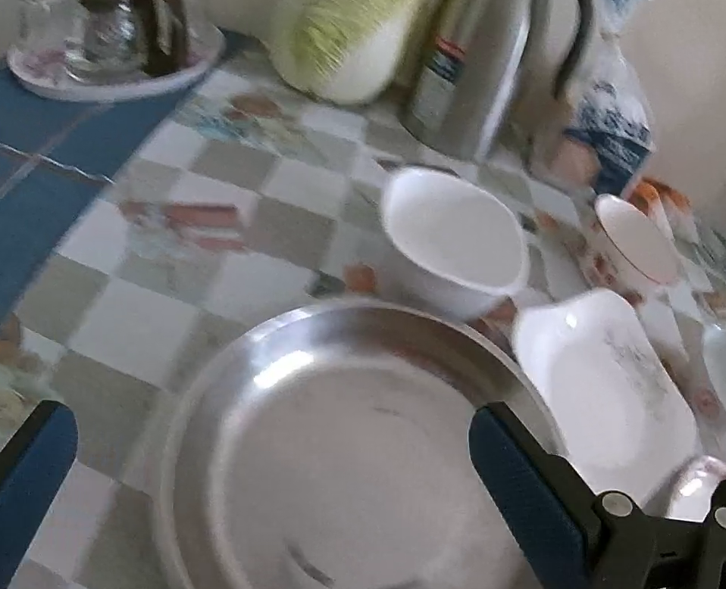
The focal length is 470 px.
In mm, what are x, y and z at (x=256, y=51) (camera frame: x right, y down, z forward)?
(-127, -315, 533)

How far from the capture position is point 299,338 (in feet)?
0.890

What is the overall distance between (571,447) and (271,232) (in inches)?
10.76

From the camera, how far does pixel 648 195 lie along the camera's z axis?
1.719 ft

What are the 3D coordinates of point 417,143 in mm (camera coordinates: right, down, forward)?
(65, -165, 496)

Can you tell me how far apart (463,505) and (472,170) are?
1.157ft

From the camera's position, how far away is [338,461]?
0.826 ft

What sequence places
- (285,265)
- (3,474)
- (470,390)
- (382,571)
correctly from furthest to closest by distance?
(285,265)
(470,390)
(382,571)
(3,474)

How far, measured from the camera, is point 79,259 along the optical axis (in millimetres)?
274

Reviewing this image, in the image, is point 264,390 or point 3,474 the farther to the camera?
point 264,390

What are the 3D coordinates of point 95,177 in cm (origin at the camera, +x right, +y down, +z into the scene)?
(-21.4, -9.6, 32.5)

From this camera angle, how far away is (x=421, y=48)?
45.3cm

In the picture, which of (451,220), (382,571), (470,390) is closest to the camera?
(382,571)

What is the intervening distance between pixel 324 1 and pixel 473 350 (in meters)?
0.340

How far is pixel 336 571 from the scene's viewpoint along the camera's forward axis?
21.1 centimetres

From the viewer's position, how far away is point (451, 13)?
403 mm

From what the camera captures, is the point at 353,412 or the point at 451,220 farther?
the point at 451,220

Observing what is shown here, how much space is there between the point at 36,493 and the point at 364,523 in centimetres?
19.5

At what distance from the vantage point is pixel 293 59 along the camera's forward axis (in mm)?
426

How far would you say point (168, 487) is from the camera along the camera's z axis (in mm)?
184

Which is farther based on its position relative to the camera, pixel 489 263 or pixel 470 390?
pixel 489 263

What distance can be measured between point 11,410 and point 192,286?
143 millimetres

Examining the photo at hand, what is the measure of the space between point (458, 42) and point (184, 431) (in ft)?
1.388
